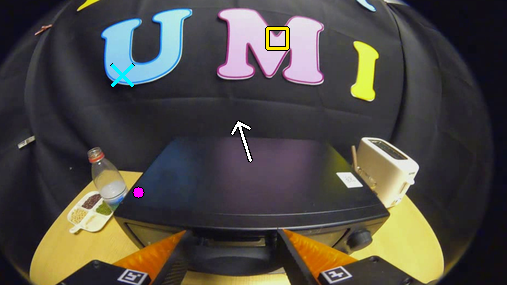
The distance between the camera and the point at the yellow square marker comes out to five hundred five millimetres.
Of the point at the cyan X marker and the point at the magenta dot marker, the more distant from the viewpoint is the point at the cyan X marker.
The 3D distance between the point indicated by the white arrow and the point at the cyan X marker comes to four hundred ninety millimetres.
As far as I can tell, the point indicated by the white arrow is six hundred eighteen millimetres from the camera.
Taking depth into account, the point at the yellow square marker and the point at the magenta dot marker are six hundred thirty-four millimetres apart.
